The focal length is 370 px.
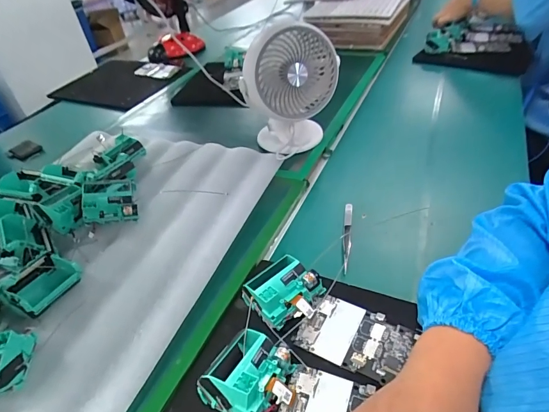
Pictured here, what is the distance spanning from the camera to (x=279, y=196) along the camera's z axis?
546 mm

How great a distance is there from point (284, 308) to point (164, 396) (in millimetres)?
135

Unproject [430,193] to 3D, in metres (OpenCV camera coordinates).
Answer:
(0.434, -0.035, 1.028)

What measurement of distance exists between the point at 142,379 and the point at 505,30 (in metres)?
1.246

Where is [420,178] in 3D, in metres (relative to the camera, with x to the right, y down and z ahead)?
(0.401, -0.075, 1.014)

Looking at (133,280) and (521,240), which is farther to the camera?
(133,280)

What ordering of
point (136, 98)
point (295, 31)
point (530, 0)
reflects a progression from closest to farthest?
point (295, 31) → point (530, 0) → point (136, 98)

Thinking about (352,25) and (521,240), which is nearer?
(521,240)

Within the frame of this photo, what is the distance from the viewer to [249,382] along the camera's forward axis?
0.970 ft

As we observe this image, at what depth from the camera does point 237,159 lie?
62.3 centimetres

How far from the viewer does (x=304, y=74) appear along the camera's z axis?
0.555m

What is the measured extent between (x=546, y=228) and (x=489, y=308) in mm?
98

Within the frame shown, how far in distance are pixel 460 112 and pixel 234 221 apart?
71.7 centimetres

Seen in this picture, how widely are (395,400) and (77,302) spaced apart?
0.346 m

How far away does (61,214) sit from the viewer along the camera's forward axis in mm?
479

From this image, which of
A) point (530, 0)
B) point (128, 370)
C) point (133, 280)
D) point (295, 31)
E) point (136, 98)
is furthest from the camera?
point (136, 98)

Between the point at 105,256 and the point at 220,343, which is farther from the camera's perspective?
the point at 105,256

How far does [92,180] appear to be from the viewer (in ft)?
1.711

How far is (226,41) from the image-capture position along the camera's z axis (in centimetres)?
148.2

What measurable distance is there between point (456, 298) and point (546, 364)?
84 millimetres

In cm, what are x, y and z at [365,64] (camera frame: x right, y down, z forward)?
(24.8, -38.7, 101.3)

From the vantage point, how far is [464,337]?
0.913 ft

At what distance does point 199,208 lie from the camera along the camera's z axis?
53.3cm
